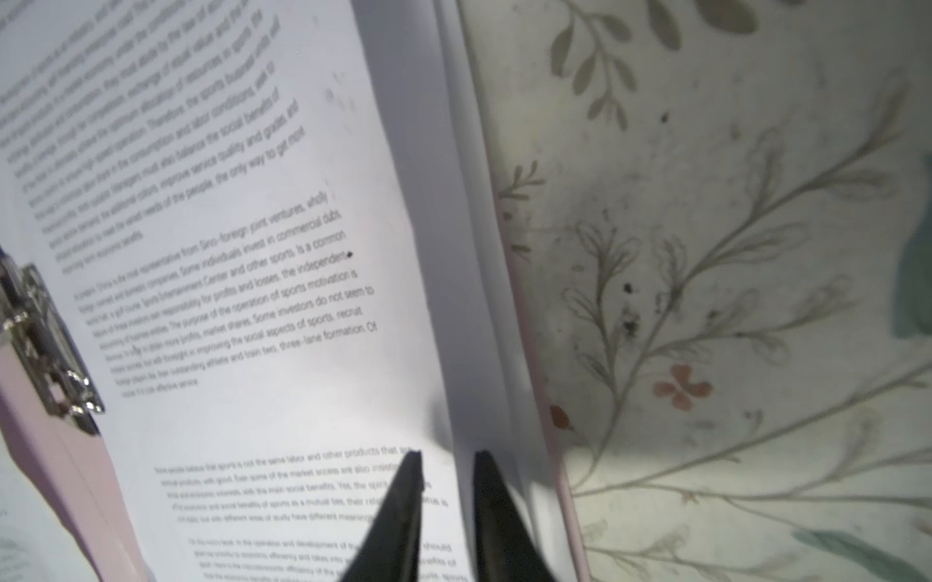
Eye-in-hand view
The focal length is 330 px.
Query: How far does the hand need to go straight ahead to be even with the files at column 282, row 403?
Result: around 1.1 inches
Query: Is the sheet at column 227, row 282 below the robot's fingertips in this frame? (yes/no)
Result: no
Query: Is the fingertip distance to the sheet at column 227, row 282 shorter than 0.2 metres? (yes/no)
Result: yes
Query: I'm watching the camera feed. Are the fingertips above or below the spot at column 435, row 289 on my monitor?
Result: below
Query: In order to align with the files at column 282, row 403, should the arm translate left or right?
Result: left
